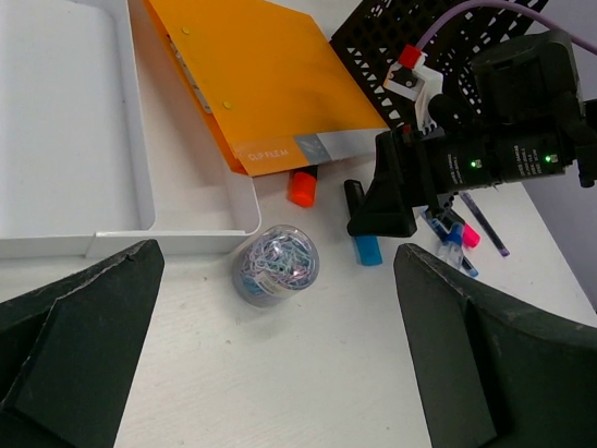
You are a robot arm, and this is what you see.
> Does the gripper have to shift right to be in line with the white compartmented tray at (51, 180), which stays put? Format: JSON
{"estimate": false}
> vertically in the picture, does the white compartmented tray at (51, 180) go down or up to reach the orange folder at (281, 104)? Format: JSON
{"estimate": "up"}
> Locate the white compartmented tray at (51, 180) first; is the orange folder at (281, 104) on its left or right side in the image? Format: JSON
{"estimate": "right"}
